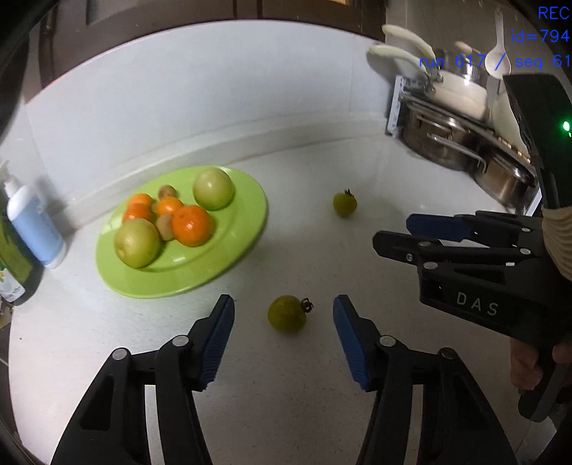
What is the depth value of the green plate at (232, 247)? 19.7 cm
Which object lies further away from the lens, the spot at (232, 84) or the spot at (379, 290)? The spot at (232, 84)
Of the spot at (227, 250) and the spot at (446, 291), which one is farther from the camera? The spot at (227, 250)
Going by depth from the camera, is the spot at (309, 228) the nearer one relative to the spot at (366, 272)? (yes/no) No
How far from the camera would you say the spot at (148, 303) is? 17.2 cm
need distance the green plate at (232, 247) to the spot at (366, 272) 12.7 cm
